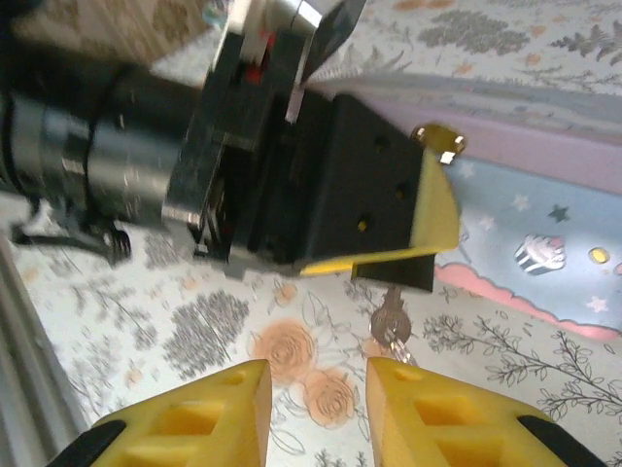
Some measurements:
Question: Hey, if someone wanted to slide the tin at (544, 224) so it lines up with the gripper, would they push it right or left in the photo?
Answer: left

Question: Look at the tin at (544, 224): is the key at (392, 326) to its left or its right in the photo?
Answer: left

Question: With a reach of 20 cm from the fingertips, would the gripper be unable to touch the padlock at (437, 141) without moving the arm?
Answer: No.

Question: If the key at (392, 326) is the reference, is the padlock at (437, 141) farther from the camera or closer?
Answer: closer

Question: Down or up: in the picture, where is the tin at (544, 224) compared with the padlock at (437, 141)?
Answer: down

Question: In screen terms, is the tin at (544, 224) up or down from the key at (392, 326)?
Answer: up

Question: To get to the tin at (544, 224), which way along the depth axis does the key at (392, 326) move, closer to the camera or farther from it?
Answer: closer

